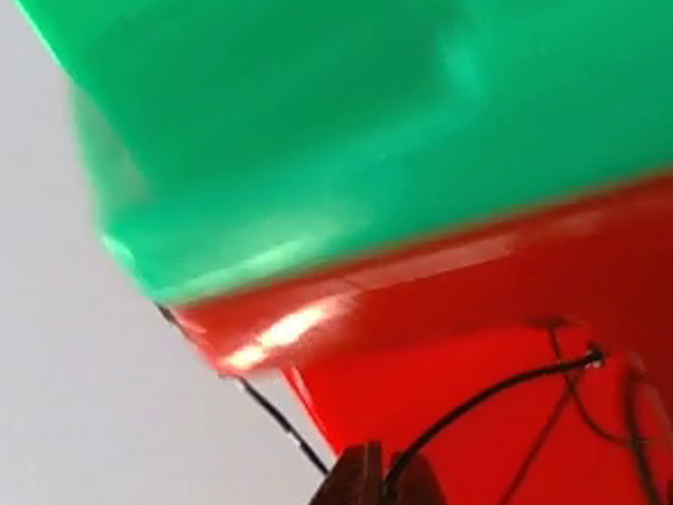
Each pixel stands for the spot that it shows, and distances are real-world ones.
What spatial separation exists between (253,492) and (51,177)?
18.7 centimetres

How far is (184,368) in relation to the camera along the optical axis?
0.45 m

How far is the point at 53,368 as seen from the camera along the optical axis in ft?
1.49

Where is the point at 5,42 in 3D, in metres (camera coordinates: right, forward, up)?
(-0.166, 0.486, 0.104)

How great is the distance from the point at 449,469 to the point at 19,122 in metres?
0.34

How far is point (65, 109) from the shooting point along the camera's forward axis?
1.569ft

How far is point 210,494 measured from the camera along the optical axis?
441mm

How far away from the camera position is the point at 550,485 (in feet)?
0.67

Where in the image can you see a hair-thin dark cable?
(488, 393)

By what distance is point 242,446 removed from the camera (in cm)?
44.4

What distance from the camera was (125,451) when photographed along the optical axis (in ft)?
1.46

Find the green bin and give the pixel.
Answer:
(442, 8)

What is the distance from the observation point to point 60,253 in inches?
18.30

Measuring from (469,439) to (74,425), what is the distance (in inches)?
11.34

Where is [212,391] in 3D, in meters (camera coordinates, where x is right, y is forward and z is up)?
(-0.061, 0.449, -0.070)
